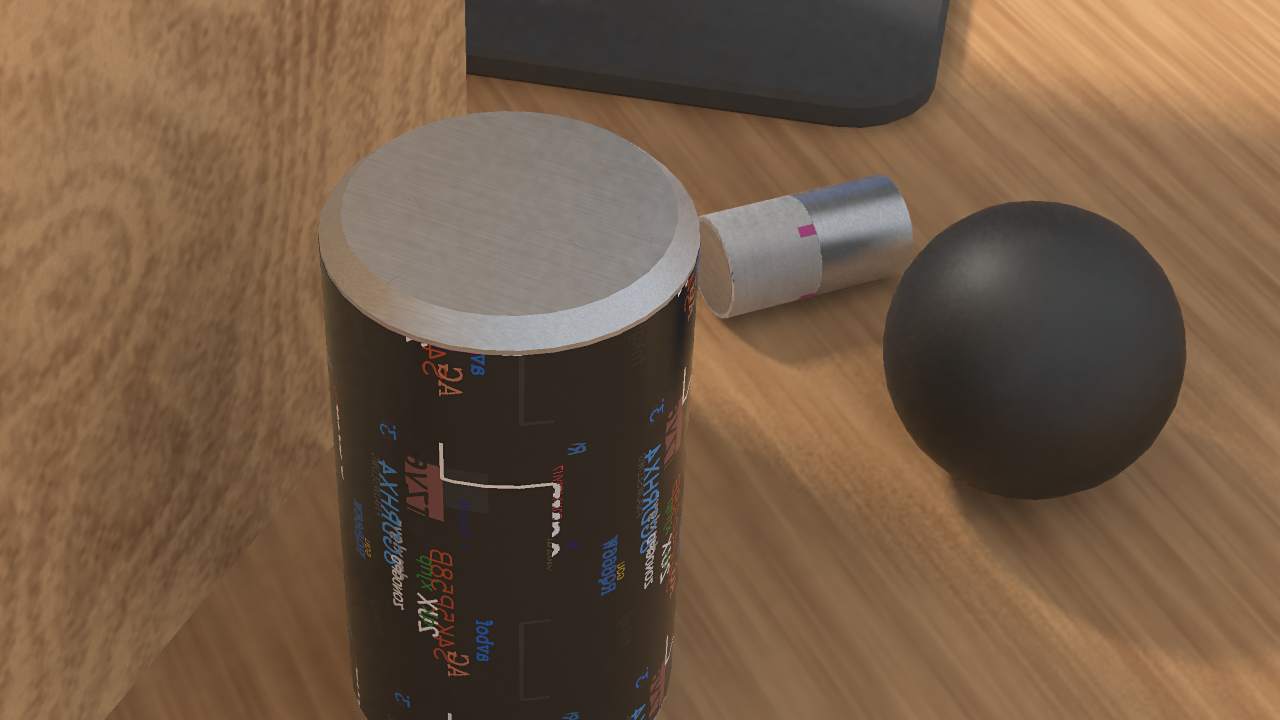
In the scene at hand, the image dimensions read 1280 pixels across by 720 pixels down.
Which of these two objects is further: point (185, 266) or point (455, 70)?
point (455, 70)

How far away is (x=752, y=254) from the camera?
1.744 feet

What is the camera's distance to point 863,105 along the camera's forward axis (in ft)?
1.986

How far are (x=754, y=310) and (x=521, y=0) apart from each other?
0.478ft

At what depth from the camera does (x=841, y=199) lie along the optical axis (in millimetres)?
543

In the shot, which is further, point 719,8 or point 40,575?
point 719,8

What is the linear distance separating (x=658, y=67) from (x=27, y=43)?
0.283m

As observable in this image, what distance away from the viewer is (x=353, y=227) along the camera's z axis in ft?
1.221

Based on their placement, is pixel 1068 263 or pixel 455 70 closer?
pixel 1068 263

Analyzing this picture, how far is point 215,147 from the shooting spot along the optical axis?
417 millimetres

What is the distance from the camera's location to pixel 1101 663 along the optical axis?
46.6 cm

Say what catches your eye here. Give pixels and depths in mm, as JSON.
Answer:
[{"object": "battery", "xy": [803, 245], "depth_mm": 536}]

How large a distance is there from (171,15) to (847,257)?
0.206m

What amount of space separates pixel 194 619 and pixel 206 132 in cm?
11.3

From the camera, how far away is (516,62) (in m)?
0.617

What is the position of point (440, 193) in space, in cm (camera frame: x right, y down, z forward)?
(-3.5, -2.9, 38.0)

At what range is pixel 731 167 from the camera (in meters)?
0.596

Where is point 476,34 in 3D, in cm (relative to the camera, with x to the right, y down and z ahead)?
(-4.6, -9.2, 62.2)
